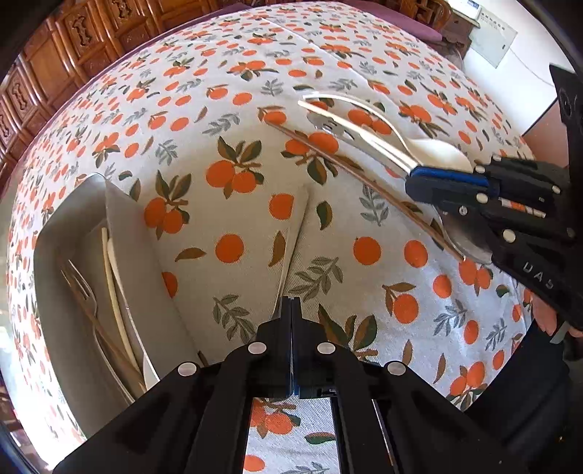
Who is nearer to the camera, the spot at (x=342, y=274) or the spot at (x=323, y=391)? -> spot at (x=323, y=391)
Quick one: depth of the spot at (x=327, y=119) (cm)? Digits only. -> 17.8
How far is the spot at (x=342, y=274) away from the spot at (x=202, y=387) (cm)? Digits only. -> 11.2
